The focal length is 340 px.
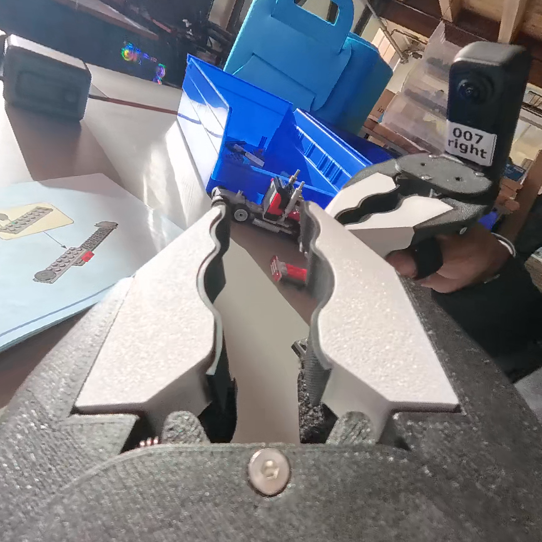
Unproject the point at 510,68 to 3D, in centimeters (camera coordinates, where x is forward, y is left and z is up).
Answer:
(19.5, -14.5, 12.4)

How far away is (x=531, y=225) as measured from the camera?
2.049 metres

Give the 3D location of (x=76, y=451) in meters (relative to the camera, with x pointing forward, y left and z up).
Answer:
(0.059, 0.033, -0.030)

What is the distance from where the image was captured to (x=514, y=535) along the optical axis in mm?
48

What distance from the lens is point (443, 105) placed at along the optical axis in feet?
5.280

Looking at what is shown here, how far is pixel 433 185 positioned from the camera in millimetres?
239

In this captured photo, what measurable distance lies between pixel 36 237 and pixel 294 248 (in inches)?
9.78

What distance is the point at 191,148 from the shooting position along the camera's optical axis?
0.465 metres

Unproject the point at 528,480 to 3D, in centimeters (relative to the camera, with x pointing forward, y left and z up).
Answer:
(5.6, -4.0, -3.2)

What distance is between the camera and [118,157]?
36.1cm

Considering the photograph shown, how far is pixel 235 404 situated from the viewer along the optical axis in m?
0.197

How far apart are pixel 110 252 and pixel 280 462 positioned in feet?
0.742

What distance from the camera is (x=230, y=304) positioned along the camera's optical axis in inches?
10.36

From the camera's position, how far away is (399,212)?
21.9cm

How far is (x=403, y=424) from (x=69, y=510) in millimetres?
54
